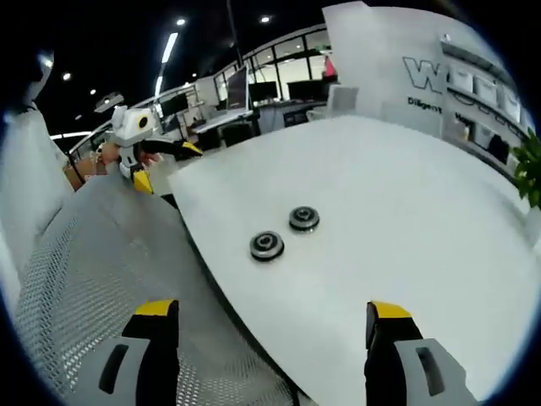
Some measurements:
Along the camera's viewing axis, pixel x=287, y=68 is 286 centimetres out.
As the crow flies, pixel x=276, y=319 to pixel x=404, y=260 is 18 centimetres.
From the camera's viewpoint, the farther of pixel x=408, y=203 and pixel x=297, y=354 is pixel x=408, y=203.
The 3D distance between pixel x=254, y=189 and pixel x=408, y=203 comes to 31 centimetres.
